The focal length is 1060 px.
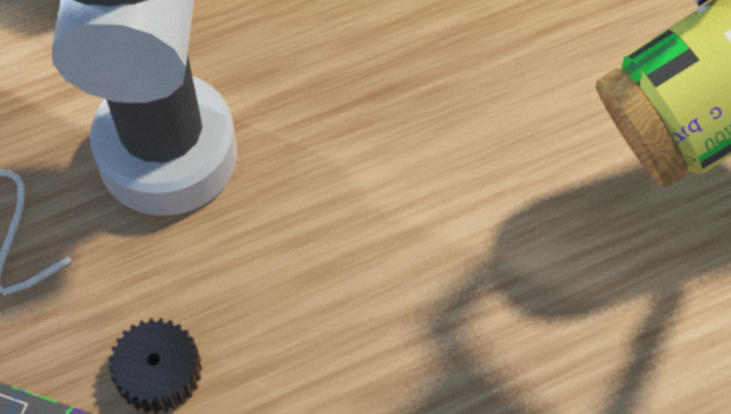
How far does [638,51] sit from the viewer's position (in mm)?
543

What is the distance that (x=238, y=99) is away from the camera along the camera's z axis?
66.3cm

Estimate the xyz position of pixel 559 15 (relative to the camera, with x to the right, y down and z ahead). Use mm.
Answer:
(127, -125, 700)

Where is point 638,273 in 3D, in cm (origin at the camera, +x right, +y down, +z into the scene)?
(15.7, 3.8, 61.2)

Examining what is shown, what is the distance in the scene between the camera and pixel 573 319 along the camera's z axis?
0.597 m

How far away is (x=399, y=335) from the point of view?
590mm

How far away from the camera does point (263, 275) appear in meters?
0.605

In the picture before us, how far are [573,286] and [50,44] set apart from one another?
36.4 centimetres

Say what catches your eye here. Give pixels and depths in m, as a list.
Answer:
- gear (156, 366): 0.557 m
- jar (703, 90): 0.516 m

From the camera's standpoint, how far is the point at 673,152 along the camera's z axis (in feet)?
1.730

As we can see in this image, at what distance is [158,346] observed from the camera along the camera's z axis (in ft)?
1.845

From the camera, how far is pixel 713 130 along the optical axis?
52.1cm
